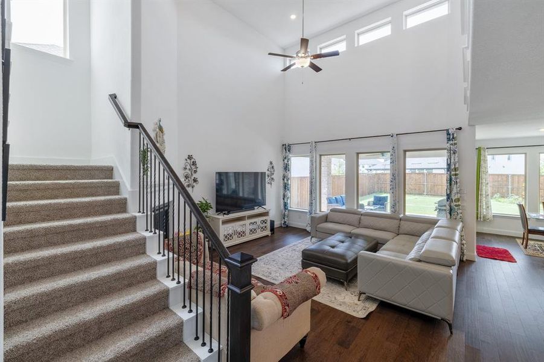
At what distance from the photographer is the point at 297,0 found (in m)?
5.36

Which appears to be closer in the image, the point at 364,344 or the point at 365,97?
the point at 364,344

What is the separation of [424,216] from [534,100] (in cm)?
280

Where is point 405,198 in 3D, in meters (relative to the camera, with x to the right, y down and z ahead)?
(2.99, 0.39, 5.54)

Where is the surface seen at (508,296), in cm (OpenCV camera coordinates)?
(312, 153, 327)

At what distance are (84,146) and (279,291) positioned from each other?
154 inches

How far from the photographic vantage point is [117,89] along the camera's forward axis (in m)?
3.19

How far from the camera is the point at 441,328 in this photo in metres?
2.63

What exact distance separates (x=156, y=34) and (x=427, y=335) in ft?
17.2

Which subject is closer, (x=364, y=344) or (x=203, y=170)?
(x=364, y=344)

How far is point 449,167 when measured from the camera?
4832 mm

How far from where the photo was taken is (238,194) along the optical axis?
5734 mm

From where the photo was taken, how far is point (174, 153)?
14.9 feet

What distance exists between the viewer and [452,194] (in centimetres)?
482

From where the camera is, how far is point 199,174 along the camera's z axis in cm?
524

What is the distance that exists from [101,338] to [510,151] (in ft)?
28.9

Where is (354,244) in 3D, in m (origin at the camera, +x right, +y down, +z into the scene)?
(1.35, 1.03, 4.05)

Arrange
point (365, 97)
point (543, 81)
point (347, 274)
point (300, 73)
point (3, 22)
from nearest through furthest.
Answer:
1. point (3, 22)
2. point (543, 81)
3. point (347, 274)
4. point (365, 97)
5. point (300, 73)

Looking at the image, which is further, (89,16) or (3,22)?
(89,16)

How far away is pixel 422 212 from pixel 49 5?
7658 mm

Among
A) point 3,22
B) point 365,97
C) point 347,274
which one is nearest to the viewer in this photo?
point 3,22

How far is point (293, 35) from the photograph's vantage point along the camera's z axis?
6.77 metres

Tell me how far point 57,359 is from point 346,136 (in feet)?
20.2
